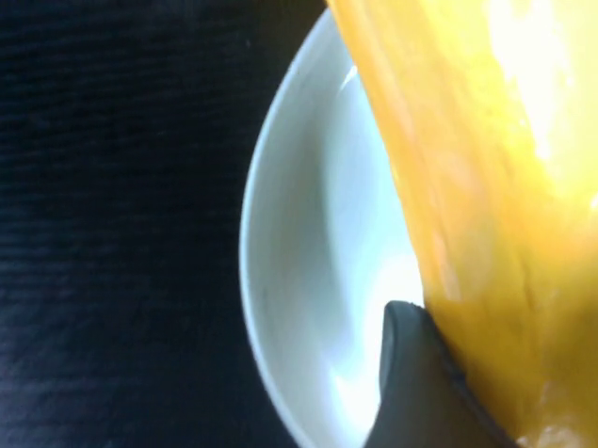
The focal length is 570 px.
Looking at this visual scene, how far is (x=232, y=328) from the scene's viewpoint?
0.17m

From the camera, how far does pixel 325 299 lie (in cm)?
16.1

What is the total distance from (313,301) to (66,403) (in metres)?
0.08

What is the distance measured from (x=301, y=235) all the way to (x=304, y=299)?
0.02m

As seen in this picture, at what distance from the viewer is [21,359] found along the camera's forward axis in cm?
16.7

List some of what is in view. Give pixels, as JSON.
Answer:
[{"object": "banana", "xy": [468, 188]}]

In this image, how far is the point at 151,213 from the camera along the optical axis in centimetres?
16.0

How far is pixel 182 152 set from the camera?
0.16 m

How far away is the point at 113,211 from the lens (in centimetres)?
16.0

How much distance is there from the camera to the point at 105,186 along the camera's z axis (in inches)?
6.27

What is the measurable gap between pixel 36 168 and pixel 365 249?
0.09m

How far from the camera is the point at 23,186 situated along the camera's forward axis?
16.0 centimetres

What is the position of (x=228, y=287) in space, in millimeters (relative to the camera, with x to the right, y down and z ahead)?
(-20, 18, 163)

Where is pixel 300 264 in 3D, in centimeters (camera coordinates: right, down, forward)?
(0.1, 1.2, 15.9)
